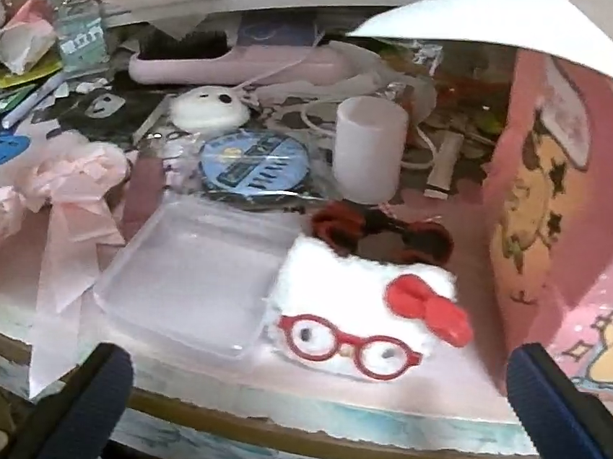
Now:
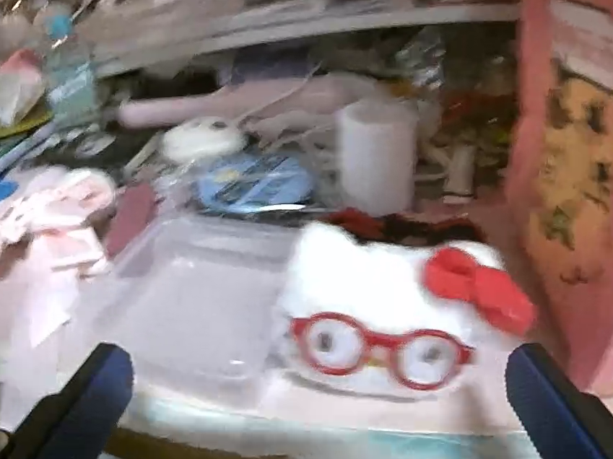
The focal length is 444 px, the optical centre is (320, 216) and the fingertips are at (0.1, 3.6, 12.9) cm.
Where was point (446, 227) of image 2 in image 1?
[420, 229]
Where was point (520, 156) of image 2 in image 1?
[500, 162]
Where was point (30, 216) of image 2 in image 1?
[49, 188]
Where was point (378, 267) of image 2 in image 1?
[353, 281]
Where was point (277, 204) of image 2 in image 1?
[274, 189]
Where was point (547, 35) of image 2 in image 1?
[536, 82]
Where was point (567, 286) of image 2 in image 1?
[512, 302]
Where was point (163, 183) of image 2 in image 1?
[171, 150]
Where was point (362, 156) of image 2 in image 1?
[354, 152]
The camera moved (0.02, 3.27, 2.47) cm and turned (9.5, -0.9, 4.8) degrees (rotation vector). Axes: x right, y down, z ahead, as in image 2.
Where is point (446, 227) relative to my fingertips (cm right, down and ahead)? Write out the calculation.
Same point in image 1: (420, 229)
Lens distortion: small
Corrected for the turn = (420, 229) rotated by (-9.5, 0.9, -4.8) degrees = (433, 295)
Parallax in y = 295 - 227 = 68 px
Pixels from centre = 295 - 216 = 79 px
Depth = (focal length · move down - pixels from centre · move ahead) / parallax = (444 · 3.27 - 79 · 2.47) / 68 = (1451.88 - 195.13) / 68 = 1256.75 / 68 = 18.5 cm
Right of the camera ≈ 5.4 cm
Down from the camera ≈ 0.5 cm
From the fingertips = (right, down, depth) - fingertips = (5.4, 0.5, 18.5) - (0.1, 3.6, 12.9) = (5.3, -3.1, 5.6) cm
Between the fingers? no
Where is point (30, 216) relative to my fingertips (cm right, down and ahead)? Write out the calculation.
Same point in image 1: (49, 188)
Lens distortion: large, but it has little effect on this depth
Corrected for the turn = (49, 188) rotated by (-9.5, 0.9, -4.8) degrees = (58, 284)
Parallax in y = 284 - 216 = 68 px
Pixels from centre = 284 - 216 = 68 px
Depth = (focal length · move down - pixels from centre · move ahead) / parallax = (444 · 3.27 - 68 · 2.47) / 68 = (1451.88 - 167.96) / 68 = 1283.92 / 68 = 18.9 cm
Right of the camera ≈ -14.6 cm
Down from the camera ≈ 0.0 cm
From the fingertips = (right, down, depth) - fingertips = (-14.6, 0.0, 18.9) - (0.1, 3.6, 12.9) = (-14.7, -3.6, 6.0) cm
Between the fingers? no
